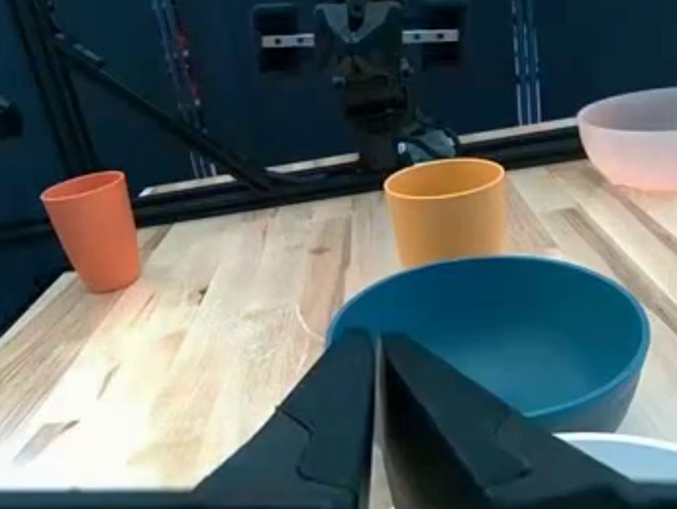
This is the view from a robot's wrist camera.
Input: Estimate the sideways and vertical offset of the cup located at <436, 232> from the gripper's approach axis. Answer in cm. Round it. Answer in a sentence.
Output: To center the cup located at <436, 232> on the tool axis, the gripper moves 7 cm right and 7 cm down.
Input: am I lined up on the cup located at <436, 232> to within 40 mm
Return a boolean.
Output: false
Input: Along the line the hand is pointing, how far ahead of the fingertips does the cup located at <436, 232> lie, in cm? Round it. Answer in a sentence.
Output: Only counting the approach direction, the cup located at <436, 232> is forward of the fingertip plane by 29 cm.
